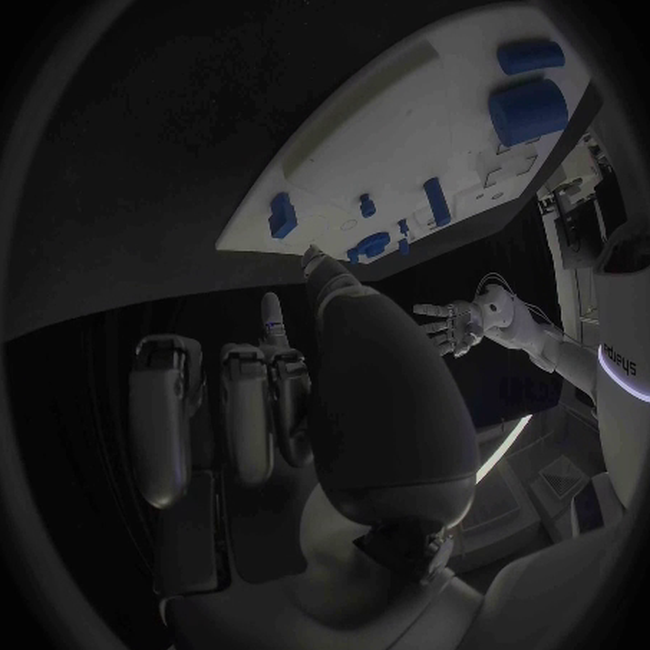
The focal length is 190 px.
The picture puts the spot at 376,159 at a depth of 0.11 m.
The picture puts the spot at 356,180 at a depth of 0.13 m.
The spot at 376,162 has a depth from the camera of 0.12 m.
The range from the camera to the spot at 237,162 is 0.10 m.
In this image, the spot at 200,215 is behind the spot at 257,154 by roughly 0.03 m.
